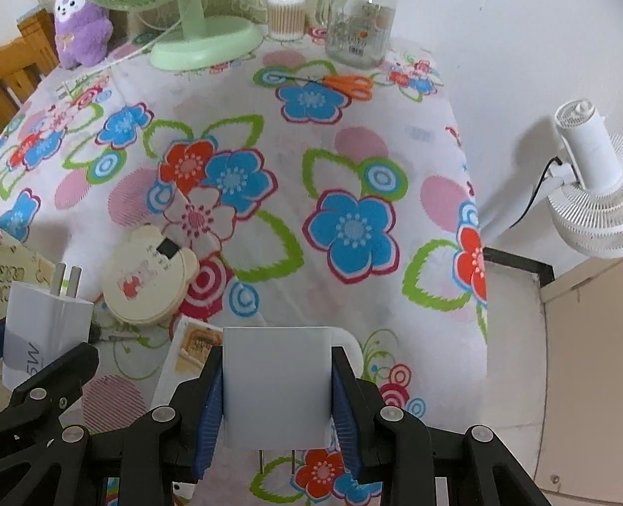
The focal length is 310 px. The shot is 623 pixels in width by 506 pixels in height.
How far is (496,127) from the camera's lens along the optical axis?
0.548 m

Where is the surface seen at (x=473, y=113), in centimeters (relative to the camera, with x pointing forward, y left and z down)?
(53.2, -34.5, -29.6)

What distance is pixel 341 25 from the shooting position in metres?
0.309

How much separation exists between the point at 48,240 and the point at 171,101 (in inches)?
8.36

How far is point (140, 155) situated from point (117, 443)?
11.40 inches

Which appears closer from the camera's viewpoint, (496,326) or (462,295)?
(462,295)

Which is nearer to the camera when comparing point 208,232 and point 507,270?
point 208,232

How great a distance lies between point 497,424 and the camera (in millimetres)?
843

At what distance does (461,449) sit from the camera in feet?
0.208

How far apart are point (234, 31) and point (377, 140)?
11.20 inches

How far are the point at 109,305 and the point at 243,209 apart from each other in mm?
134

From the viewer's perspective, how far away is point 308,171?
27.1 cm

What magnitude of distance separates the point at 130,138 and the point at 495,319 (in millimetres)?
1218

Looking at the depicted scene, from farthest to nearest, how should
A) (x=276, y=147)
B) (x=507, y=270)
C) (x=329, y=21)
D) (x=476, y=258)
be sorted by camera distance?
(x=507, y=270) → (x=329, y=21) → (x=276, y=147) → (x=476, y=258)

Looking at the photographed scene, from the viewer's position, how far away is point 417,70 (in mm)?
380

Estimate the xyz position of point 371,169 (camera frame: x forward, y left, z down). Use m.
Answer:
(0.279, -0.057, -0.079)

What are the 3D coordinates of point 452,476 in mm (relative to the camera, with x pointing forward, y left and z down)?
(61, -41, 59)

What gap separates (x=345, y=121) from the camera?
0.306 meters

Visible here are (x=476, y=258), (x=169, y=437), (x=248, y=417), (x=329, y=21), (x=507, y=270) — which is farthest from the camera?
(x=507, y=270)

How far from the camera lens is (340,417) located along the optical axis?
87mm

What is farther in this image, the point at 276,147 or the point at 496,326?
the point at 496,326

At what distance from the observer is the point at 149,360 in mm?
190

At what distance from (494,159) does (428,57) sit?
347mm
